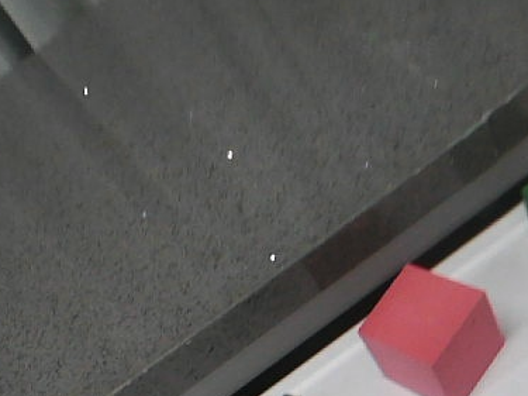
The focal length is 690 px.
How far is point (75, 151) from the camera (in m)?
0.710
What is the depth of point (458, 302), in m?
0.427
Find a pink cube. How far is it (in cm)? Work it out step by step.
Pixel: (432, 336)
Edges: (381, 298), (486, 367)
Size in the image = √((486 - 381)² + (367 - 298)²) = 126 px
Physical size ≈ 8.1 cm
Distance = focal length × physical size / size in the image = 690 × 8.1 / 126 = 44.4 cm
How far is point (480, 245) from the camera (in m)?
0.522
